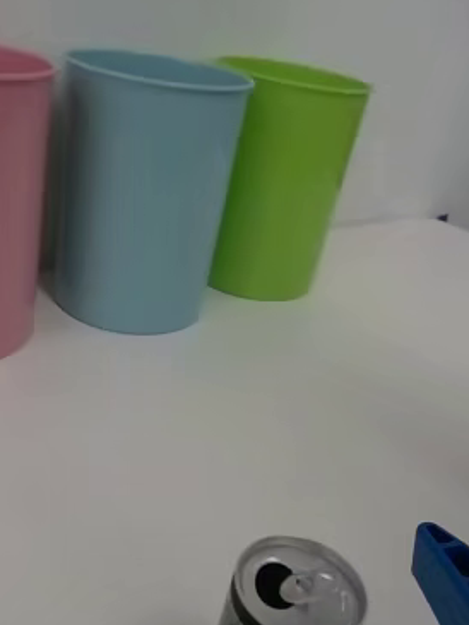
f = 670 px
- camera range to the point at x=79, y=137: 549 mm
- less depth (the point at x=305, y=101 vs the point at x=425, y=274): The point at x=305, y=101
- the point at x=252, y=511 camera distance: 435 mm
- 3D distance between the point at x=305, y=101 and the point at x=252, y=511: 384 mm
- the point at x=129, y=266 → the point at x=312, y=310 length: 234 mm
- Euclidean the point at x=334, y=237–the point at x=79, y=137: 485 mm
